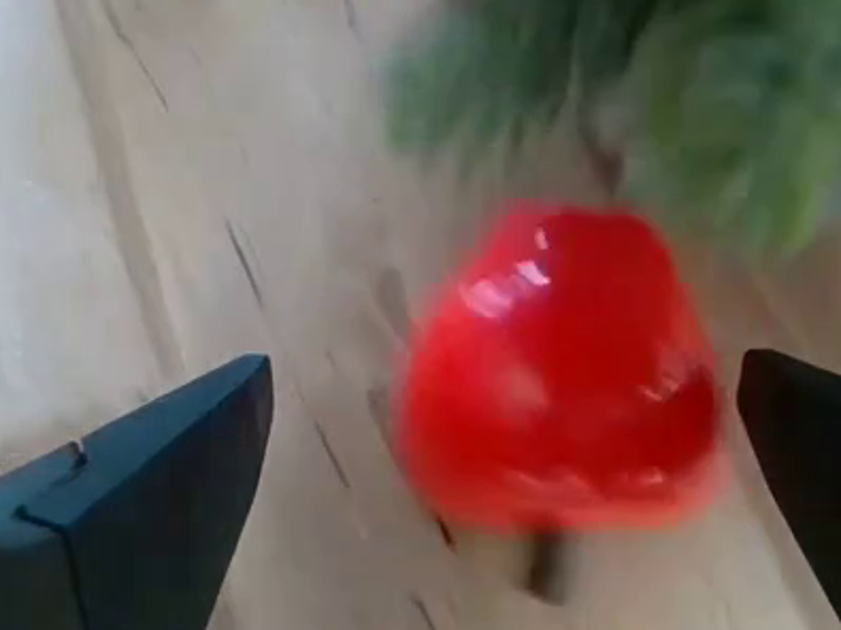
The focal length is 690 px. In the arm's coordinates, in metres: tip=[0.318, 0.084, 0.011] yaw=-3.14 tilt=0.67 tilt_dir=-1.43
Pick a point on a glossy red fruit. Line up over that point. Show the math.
Glossy red fruit: pixel (558, 365)
Spot straight below the gripper: (521, 375)
Error right in the image ≈ 0.005 m
Error up in the image ≈ 0.000 m
Image right, in the arm's axes = (cos(yaw), sin(yaw)) = (cos(-3.14), sin(-3.14)) = (-1.000, -0.002)
Image up, in the arm's axes = (-sin(yaw), cos(yaw)) = (0.002, -1.000)
Move = error right × image right + error up × image up = 0.005 × (-1.000, -0.002) + 0.000 × (0.002, -1.000) = (-0.005, 0.000) m
New position = tip + move = (0.318, 0.084) + (-0.005, 0.000) = (0.313, 0.084) m
Distance to move = √((-0.005)² + 0.000²) = 0.005 m
Lined up already (within 0.02 m)? 0.005 < 0.02, so yes
